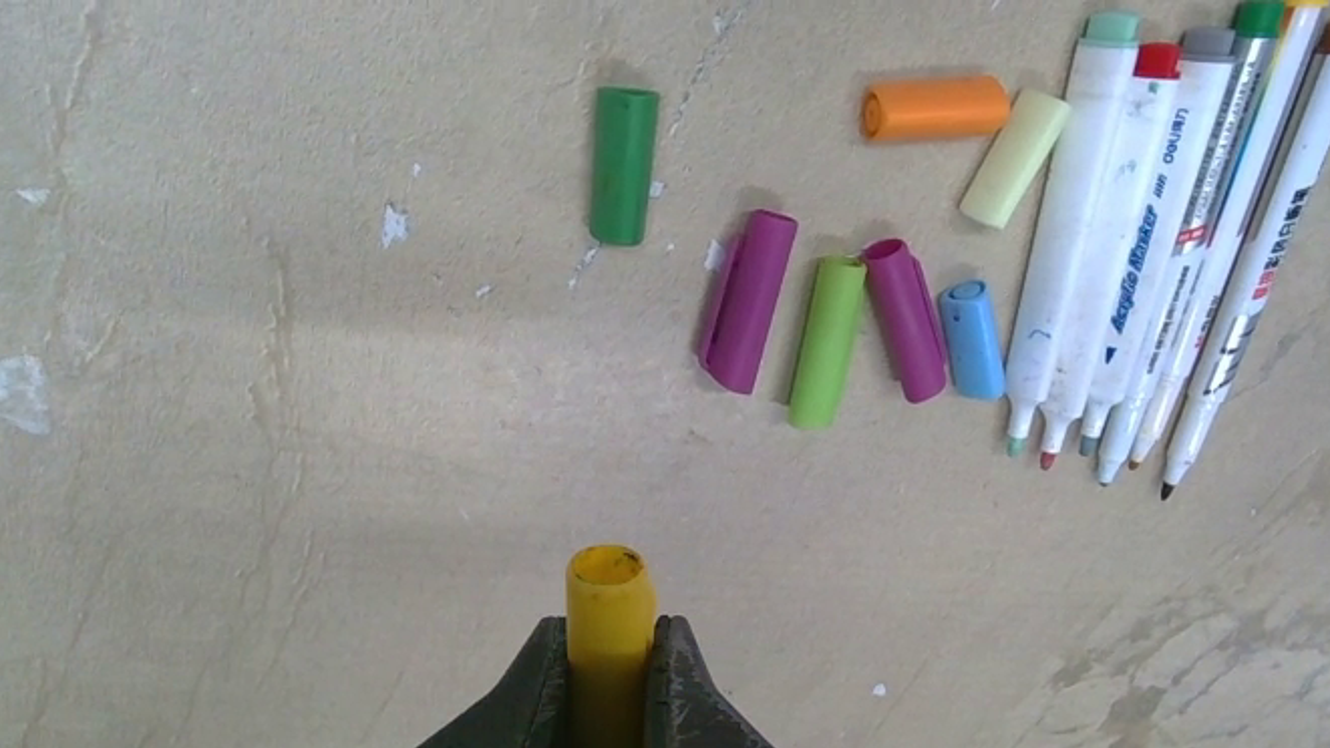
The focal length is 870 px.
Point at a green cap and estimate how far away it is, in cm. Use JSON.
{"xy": [628, 105], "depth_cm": 17.0}
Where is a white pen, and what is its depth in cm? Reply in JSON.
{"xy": [1103, 61], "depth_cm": 19.2}
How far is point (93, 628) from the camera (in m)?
0.207
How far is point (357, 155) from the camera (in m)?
0.171
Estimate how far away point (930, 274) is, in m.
0.218
